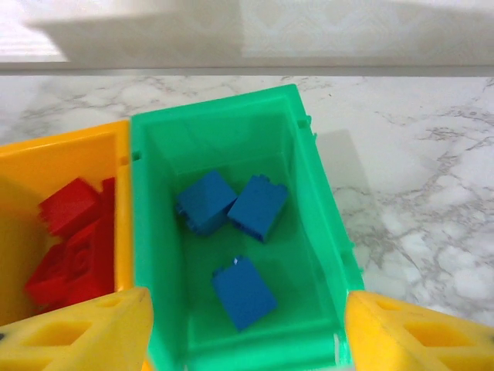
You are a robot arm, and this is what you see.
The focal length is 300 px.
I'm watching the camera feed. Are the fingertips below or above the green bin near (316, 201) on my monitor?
In the image, the fingertips are below the green bin near (316, 201).
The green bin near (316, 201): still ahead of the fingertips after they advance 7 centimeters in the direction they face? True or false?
true
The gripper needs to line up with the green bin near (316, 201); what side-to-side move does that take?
Maybe 0.040 meters right.
